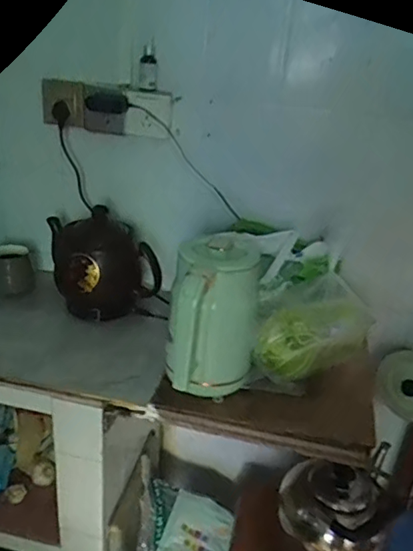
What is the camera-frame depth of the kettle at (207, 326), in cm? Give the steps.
Edge pixels: (220, 233), (205, 397)
Real size across the view ≈ 27.0 cm
Apparent size = sqrt((220 - 205)^2 + (397 - 233)^2) = 165 px
Focal length ≈ 530 px
Depth = focal length * real size / apparent size = 530 * 27.0 / 165 = 86.7 cm
